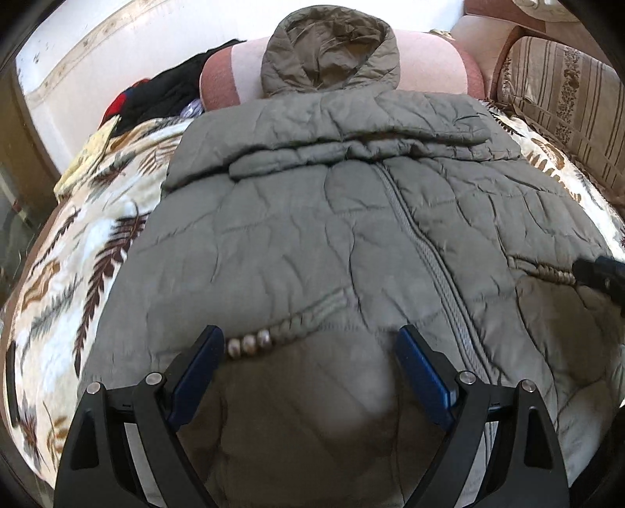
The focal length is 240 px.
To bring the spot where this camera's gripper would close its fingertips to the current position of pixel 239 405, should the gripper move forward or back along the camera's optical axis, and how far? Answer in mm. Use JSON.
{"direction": "back", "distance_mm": 26}

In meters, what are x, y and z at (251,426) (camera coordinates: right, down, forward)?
(-0.029, 0.081, 0.096)

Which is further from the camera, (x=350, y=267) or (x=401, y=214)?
(x=401, y=214)

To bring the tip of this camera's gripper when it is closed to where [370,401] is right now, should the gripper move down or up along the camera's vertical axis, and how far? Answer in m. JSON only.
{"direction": "down", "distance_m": 0.030}

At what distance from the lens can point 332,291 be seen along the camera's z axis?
0.135m

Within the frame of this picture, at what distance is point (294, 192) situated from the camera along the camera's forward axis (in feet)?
0.649

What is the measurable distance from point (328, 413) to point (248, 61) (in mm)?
634

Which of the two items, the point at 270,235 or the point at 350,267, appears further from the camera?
the point at 270,235

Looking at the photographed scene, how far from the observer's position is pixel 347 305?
129 mm

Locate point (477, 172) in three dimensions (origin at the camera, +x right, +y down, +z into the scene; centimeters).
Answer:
(17.7, -9.6, 19.8)

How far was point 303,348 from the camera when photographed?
11.9 centimetres

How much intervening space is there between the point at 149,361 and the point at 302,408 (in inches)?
4.03

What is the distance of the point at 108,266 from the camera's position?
194mm

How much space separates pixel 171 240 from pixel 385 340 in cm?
18.0

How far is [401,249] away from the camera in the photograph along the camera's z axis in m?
0.147

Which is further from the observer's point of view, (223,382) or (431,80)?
(431,80)

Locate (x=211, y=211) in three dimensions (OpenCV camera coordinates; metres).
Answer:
(-0.088, -0.045, 0.198)

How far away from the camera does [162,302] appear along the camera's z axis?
0.475 feet

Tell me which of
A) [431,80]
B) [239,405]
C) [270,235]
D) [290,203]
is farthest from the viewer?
[431,80]

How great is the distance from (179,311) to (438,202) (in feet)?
0.705

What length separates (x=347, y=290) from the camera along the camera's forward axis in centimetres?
13.5

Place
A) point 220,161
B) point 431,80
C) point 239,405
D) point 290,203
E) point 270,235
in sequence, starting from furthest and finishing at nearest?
point 431,80 > point 220,161 > point 290,203 > point 270,235 > point 239,405

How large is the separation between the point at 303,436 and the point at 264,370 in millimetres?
41

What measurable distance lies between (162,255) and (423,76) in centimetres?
67.0

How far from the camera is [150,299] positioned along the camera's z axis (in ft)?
0.481

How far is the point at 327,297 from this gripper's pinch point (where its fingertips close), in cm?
1.8

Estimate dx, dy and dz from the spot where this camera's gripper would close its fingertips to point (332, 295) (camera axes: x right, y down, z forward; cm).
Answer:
(1.2, -1.6, 0.3)
